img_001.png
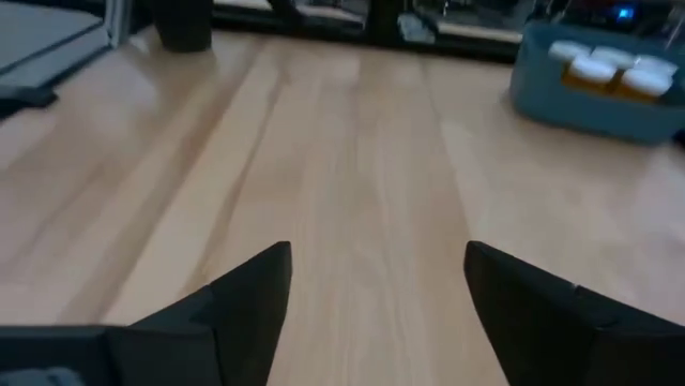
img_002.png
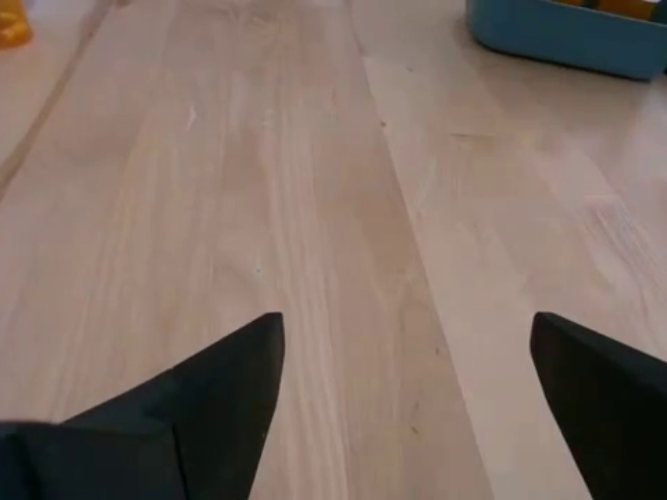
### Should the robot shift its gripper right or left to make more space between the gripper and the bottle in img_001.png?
left

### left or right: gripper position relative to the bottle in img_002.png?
right

